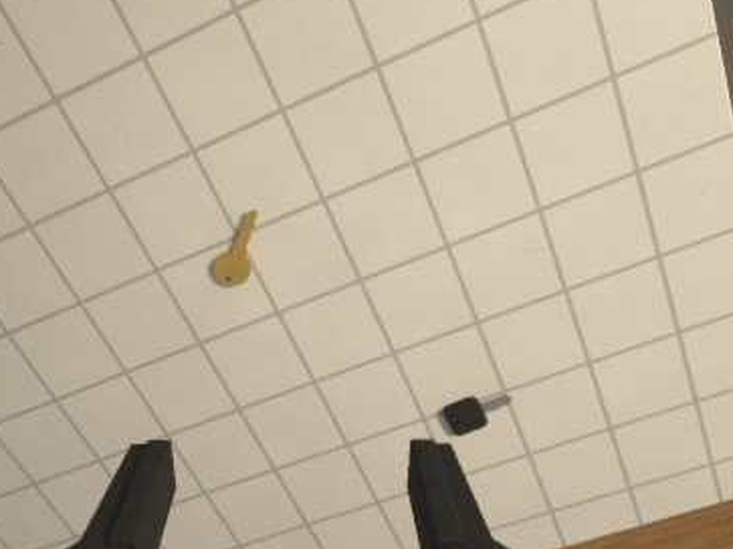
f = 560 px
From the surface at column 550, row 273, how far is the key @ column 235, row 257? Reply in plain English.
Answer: The surface at column 550, row 273 and the key @ column 235, row 257 are 19.6 centimeters apart.
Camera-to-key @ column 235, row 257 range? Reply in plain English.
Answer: The distance between the lens and the key @ column 235, row 257 is 34.1 centimeters.
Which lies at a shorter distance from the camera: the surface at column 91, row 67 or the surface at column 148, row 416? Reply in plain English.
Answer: Between the surface at column 148, row 416 and the surface at column 91, row 67, the nearer to the camera turns out to be the surface at column 91, row 67.
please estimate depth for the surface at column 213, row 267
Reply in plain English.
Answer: The distance between the lens and the surface at column 213, row 267 is 34.6 centimeters.
